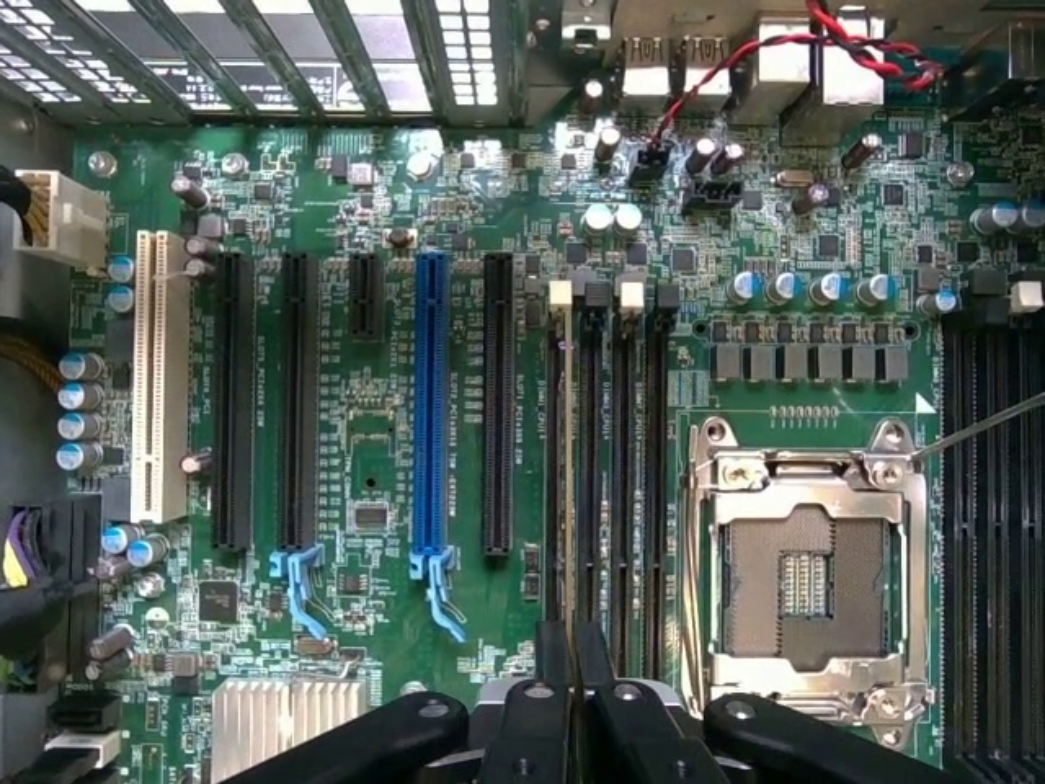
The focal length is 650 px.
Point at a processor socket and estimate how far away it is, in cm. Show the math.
Position in the image: (805, 570)
Endpoints: (686, 582), (926, 582)
Size in pixels = 926 - 686 = 240 px
Real size ~ 7.6 cm
Depth = focal length * real size / size in pixels = 650 * 7.6 / 240 = 20.6 cm
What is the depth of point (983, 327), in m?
0.19
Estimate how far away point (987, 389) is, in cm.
19.9
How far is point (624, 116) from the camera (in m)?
0.20
